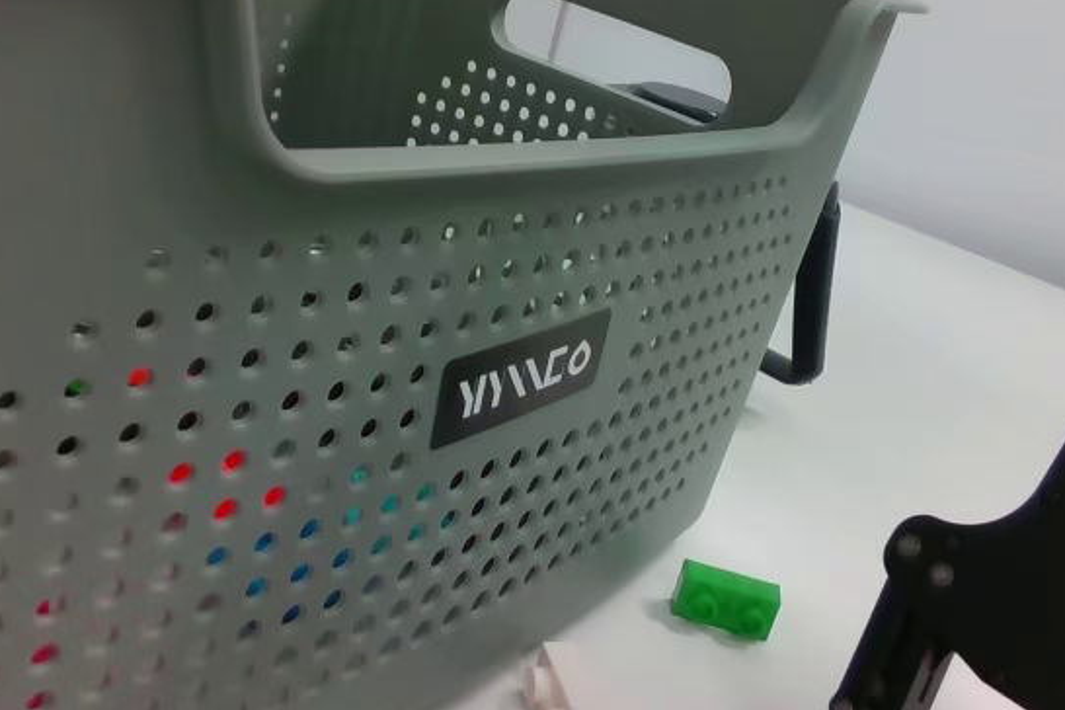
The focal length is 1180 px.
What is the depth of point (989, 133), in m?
0.916
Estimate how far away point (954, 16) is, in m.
0.912
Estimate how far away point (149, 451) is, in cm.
19.5
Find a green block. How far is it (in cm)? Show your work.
Pixel: (714, 597)
Edge pixels: (677, 587), (775, 615)
Size in pixels = √((775 - 677)² + (615 - 587)²) = 102 px
Physical size ≈ 3.1 cm
Distance = focal length × physical size / size in pixels = 1180 × 3.1 / 102 = 35.9 cm
